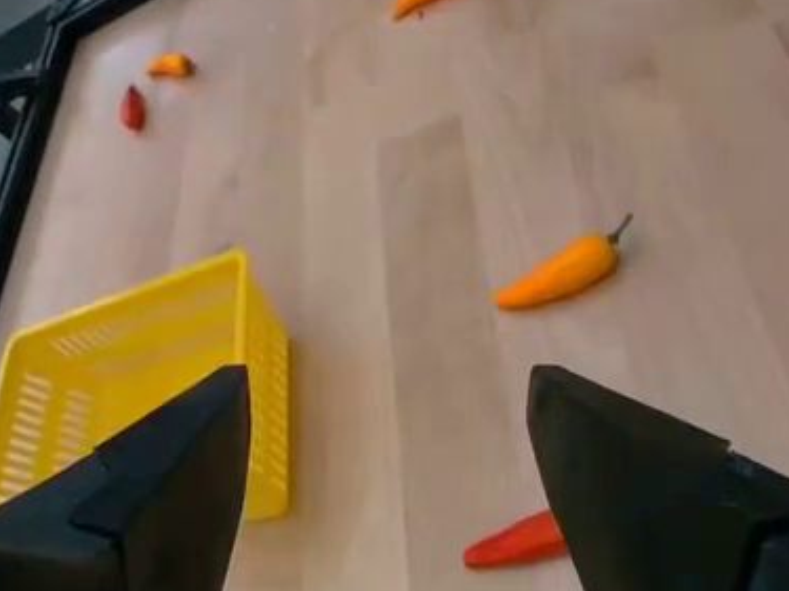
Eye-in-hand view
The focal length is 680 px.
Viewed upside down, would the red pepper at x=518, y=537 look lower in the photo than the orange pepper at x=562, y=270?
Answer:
no
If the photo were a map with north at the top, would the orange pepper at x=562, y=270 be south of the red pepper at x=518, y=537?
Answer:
no
